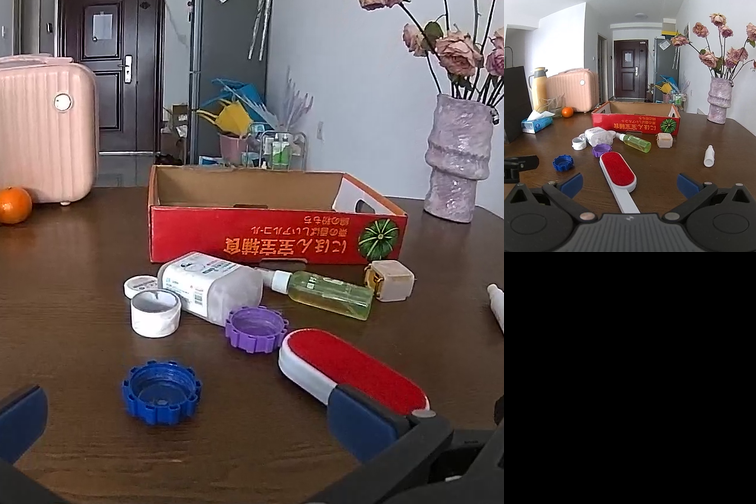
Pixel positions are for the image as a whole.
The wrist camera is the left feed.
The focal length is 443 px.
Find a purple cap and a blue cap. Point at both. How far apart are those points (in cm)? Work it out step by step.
Purple cap: pixel (255, 329), depth ≈ 38.3 cm
Blue cap: pixel (162, 392), depth ≈ 31.7 cm
Offset in the image plane ≈ 8.7 cm
Depth offset = 38.3 − 31.7 = 6.6 cm
Total distance = √(offset in the image plane² + depth offset²) = √(8.7² + 6.6²) = 10.9 cm
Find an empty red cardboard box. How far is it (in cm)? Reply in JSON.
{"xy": [274, 235], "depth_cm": 51.7}
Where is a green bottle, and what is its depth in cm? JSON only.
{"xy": [327, 295], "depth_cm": 42.5}
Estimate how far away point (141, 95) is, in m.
4.615
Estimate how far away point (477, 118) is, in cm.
64.7
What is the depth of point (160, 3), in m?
4.140
